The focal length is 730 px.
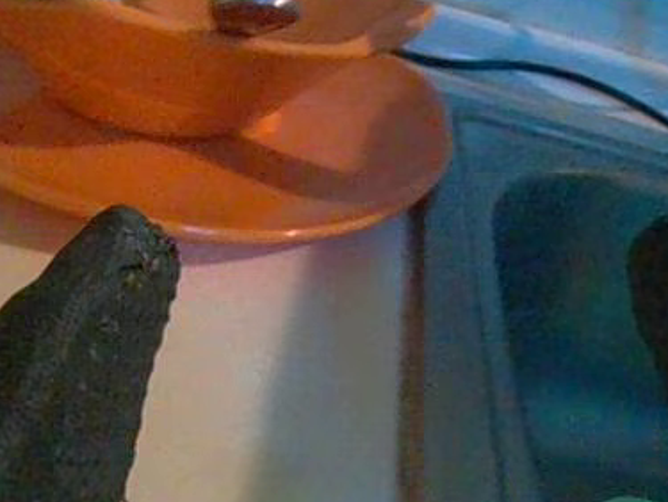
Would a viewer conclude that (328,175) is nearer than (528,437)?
No

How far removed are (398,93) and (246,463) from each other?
220mm

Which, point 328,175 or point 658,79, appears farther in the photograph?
point 658,79

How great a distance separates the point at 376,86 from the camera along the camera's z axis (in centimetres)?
33.9

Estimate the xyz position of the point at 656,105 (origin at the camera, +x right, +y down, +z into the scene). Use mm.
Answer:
(200, -90, 438)

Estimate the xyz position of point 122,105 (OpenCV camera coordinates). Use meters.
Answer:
(-0.072, -0.049, 0.242)

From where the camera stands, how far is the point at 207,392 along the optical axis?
0.175 meters

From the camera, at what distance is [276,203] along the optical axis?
0.244 meters

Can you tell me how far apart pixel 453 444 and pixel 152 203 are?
115 mm

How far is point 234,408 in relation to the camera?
0.569 feet

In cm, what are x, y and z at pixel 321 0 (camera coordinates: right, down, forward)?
(-0.6, -11.3, 32.1)

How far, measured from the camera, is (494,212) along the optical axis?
31.4 cm

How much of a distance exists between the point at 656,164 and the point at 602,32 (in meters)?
0.093

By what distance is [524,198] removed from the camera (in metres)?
0.348

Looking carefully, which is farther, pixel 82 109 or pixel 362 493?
pixel 82 109

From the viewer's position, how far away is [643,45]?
0.426 meters

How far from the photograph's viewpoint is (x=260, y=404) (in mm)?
176

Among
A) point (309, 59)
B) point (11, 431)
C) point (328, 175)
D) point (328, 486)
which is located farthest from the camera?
point (328, 175)

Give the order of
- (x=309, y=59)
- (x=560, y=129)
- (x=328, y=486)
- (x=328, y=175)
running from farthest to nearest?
(x=560, y=129) → (x=328, y=175) → (x=309, y=59) → (x=328, y=486)

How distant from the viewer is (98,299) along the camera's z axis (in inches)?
3.03

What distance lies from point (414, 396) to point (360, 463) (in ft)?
0.098

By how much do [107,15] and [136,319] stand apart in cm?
12.4

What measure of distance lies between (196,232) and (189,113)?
0.064 meters
